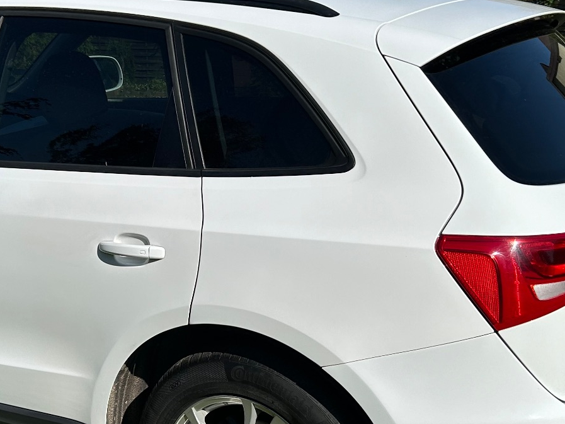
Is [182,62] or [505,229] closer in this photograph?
[505,229]

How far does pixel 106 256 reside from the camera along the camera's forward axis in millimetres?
2915

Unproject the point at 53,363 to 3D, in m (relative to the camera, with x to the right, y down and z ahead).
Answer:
(-0.78, 0.51, 3.13)

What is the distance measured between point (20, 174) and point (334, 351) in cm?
125

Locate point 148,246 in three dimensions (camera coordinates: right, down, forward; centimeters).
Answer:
(-41, 10, 285)

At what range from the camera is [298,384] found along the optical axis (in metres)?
2.72

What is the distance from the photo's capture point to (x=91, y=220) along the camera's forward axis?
2.94m

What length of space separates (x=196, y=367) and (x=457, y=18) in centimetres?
132

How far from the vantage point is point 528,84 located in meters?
2.96

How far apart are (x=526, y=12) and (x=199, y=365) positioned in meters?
1.55

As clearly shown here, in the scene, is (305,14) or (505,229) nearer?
(505,229)

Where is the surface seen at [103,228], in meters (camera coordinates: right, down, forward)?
(-0.56, 0.05, 2.92)

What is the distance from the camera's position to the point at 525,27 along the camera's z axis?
10.5ft

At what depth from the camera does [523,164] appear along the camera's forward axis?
2.64 m

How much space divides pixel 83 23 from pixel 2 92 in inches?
14.9

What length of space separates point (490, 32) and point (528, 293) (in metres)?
0.89

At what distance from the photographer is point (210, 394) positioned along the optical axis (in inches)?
112

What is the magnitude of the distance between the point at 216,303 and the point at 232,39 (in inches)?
31.8

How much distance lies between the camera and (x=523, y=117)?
2.81 meters

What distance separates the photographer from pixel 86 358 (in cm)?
305
